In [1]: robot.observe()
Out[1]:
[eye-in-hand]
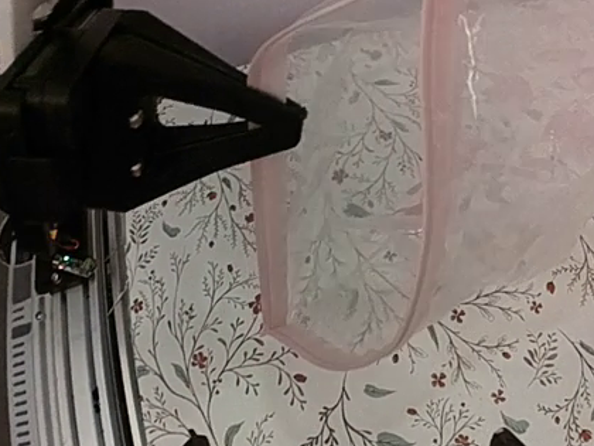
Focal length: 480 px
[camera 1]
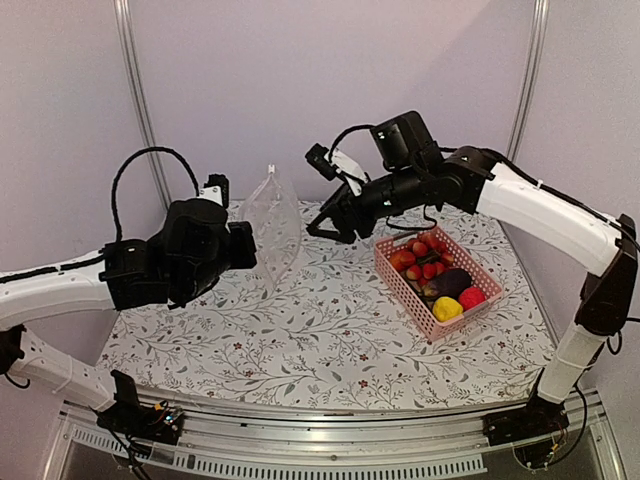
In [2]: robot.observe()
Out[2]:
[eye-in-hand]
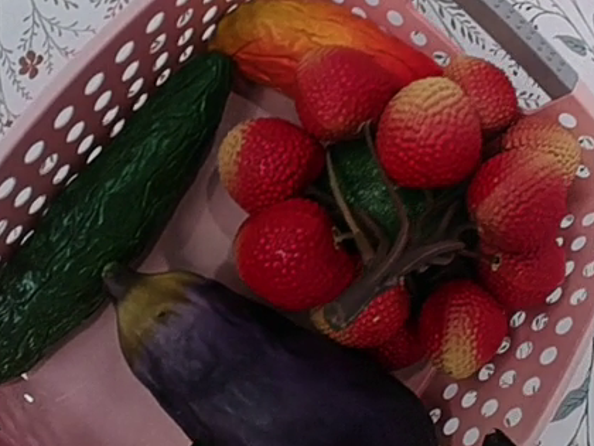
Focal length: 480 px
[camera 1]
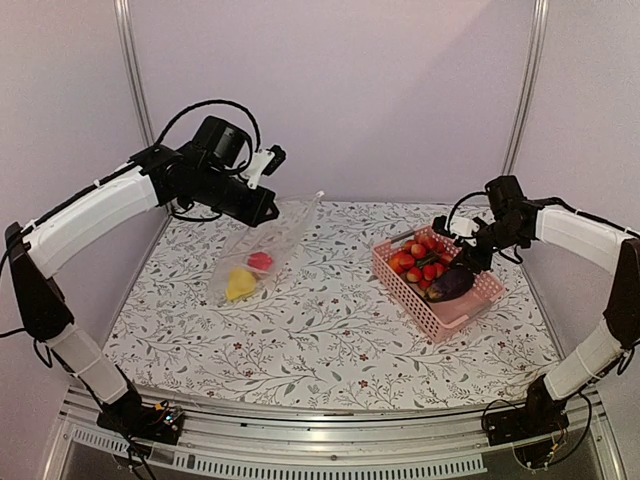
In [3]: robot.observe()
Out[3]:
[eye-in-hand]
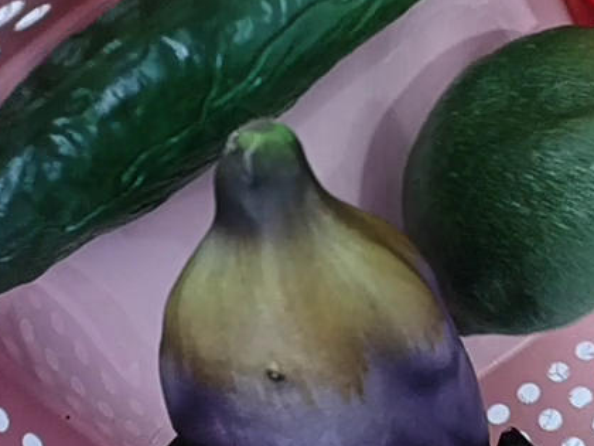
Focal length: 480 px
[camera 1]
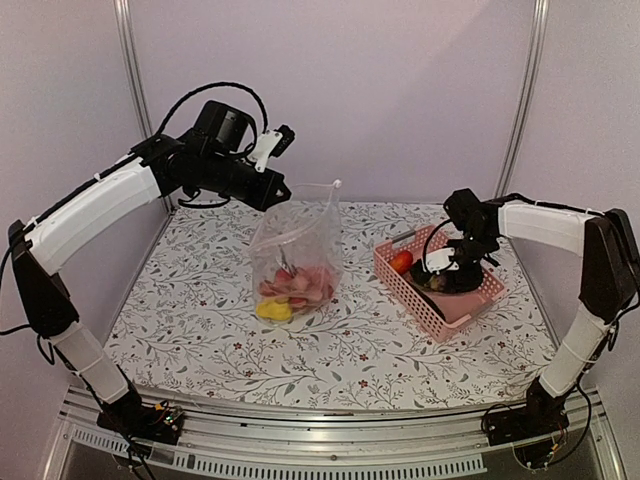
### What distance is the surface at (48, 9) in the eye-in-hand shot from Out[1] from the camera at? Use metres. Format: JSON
{"result_m": 0.142}

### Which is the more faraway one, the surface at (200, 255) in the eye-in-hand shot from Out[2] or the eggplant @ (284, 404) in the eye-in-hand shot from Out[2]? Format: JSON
{"result": "surface at (200, 255) in the eye-in-hand shot from Out[2]"}

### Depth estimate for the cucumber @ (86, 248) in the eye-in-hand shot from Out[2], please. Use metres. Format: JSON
{"result_m": 0.166}

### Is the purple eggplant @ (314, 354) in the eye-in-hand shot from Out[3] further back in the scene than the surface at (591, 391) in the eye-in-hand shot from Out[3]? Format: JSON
{"result": false}

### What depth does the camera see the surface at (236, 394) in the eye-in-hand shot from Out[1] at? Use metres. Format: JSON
{"result_m": 0.408}

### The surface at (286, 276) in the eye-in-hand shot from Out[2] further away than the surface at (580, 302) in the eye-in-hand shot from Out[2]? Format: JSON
{"result": false}

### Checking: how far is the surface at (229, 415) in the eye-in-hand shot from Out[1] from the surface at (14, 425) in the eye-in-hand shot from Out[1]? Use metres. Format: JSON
{"result_m": 0.242}

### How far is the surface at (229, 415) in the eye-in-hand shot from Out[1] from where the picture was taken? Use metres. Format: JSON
{"result_m": 0.399}

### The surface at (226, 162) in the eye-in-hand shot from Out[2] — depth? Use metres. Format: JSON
{"result_m": 0.173}

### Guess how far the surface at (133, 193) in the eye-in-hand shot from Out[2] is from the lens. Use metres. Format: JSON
{"result_m": 0.173}

